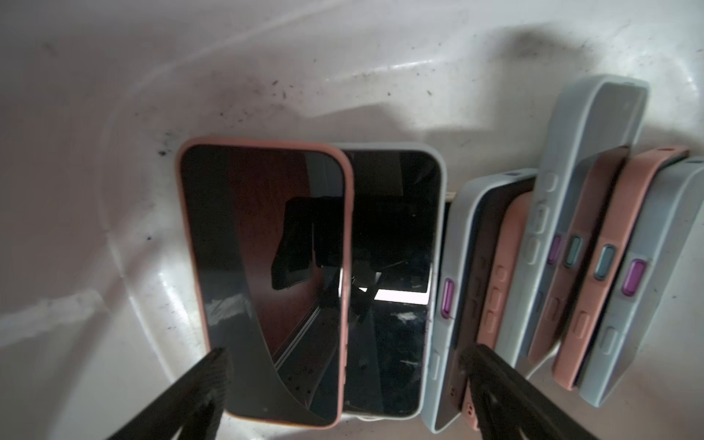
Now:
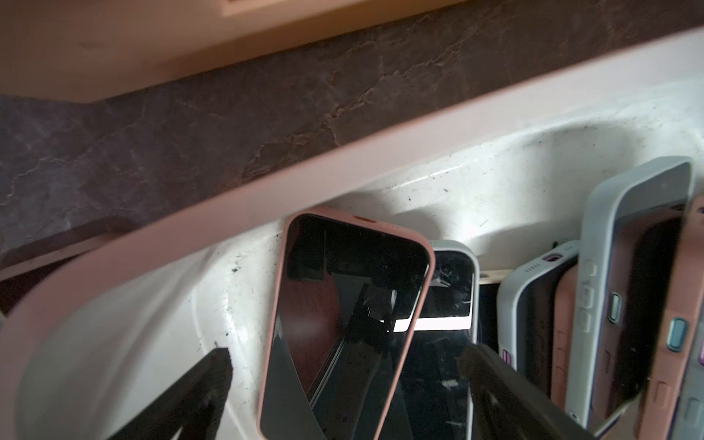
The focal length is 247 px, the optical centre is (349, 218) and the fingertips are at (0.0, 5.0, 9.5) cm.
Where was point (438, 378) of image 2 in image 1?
[393, 311]
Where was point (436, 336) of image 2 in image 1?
[394, 259]
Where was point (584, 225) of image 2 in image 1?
[551, 129]
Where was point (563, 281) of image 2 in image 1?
[513, 207]
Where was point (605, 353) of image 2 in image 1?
[555, 300]
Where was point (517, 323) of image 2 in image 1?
[467, 248]
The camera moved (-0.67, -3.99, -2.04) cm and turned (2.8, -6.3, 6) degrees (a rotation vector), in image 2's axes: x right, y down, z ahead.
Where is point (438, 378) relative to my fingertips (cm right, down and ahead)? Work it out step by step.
Same point in image 1: (393, 311)
Lens distortion: small
Corrected for the turn = (393, 311) rotated by (-2.8, 6.3, -6) degrees = (434, 321)
Disparity in y = 321 - 378 = -57 px
Pixels from centre = 321 - 218 = 103 px
Depth = (focal length * move down - pixels from centre * move ahead) / disparity = (247 * (-3.99) - 103 * (-2.04)) / (-57) = (-985.53 - (-210.12)) / (-57) = -775.41 / (-57) = 13.6 cm
Right of the camera ~ 4.9 cm
Down from the camera ~ 8.3 cm
From the fingertips = (right, down, depth) - fingertips = (4.9, 8.3, 13.6) - (0.0, 5.0, 9.5) = (4.9, 3.3, 4.1) cm
Would the fingertips close on that exact spot? no
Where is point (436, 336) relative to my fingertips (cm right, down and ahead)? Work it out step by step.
Same point in image 1: (394, 259)
Lens distortion: small
Corrected for the turn = (394, 259) rotated by (-2.8, 6.3, -6) degrees = (428, 266)
Disparity in y = 266 - 336 = -70 px
Pixels from centre = 266 - 218 = 48 px
Depth = (focal length * move down - pixels from centre * move ahead) / disparity = (247 * (-3.99) - 48 * (-2.04)) / (-70) = (-985.53 - (-97.92)) / (-70) = -887.61 / (-70) = 12.7 cm
Right of the camera ~ 4.5 cm
Down from the camera ~ 5.7 cm
From the fingertips = (right, down, depth) - fingertips = (4.5, 5.7, 12.7) - (0.0, 5.0, 9.5) = (4.5, 0.7, 3.2) cm
Would the fingertips close on that exact spot? no
